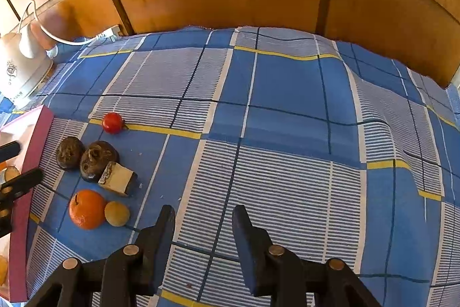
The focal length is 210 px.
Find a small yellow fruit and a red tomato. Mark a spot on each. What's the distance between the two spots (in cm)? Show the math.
Small yellow fruit: pixel (117, 214), depth ≈ 17.0 cm
Red tomato: pixel (112, 122), depth ≈ 22.4 cm
Offset in the image plane ≈ 9.6 cm
Depth offset = 22.4 - 17.0 = 5.4 cm
Straight-line distance = √(offset in the image plane² + depth offset²) = √(9.6² + 5.4²) = 11.0 cm
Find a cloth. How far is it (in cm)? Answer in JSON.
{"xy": [308, 156], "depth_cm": 18.3}
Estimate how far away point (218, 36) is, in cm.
28.9
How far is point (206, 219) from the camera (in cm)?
17.4
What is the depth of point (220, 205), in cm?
17.7
